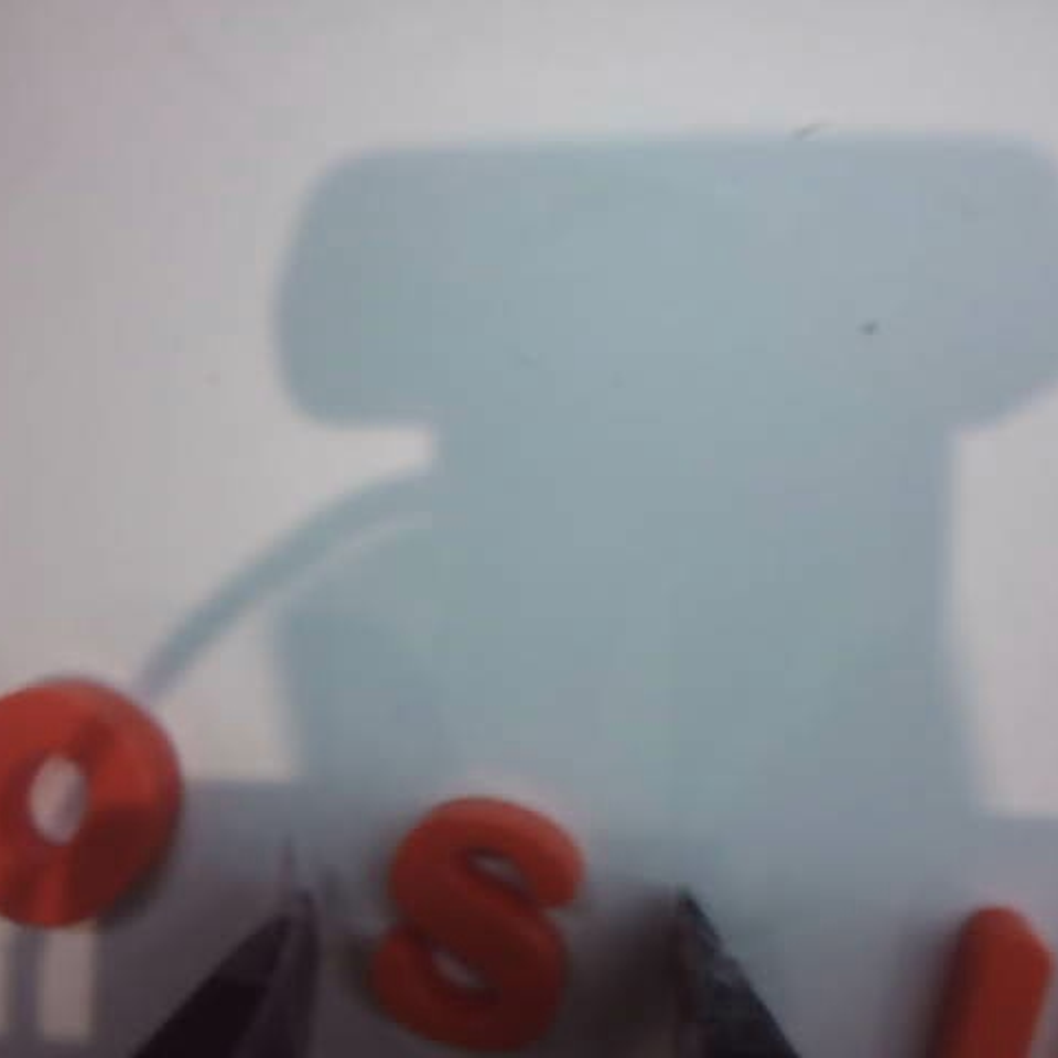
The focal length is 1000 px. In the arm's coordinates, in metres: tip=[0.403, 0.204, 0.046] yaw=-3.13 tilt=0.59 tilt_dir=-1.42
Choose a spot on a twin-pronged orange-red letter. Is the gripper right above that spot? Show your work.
Twin-pronged orange-red letter: at (995, 990)
Where the gripper would land: (500, 902)
Offset right in the picture ≈ 0.048 m
Offset up in the picture ≈ -0.007 m
Picture right, in the arm's axes = (cos(yaw), sin(yaw)) = (cos(-3.13), sin(-3.13)) = (-1.000, -0.012)
Picture up, in the arm's axes = (-sin(yaw), cos(yaw)) = (0.012, -1.000)
Move = offset right × picture right + offset up × picture up = 0.048 × (-1.000, -0.012) + (-0.007) × (0.012, -1.000) = (-0.048, 0.006) m
New position = tip + move = (0.403, 0.204) + (-0.048, 0.006) = (0.355, 0.210) m
Length of the move = √((-0.048)² + 0.006²) = 0.048 m
Lined up (within 0.02 m)? 0.048 ≥ 0.02, so no
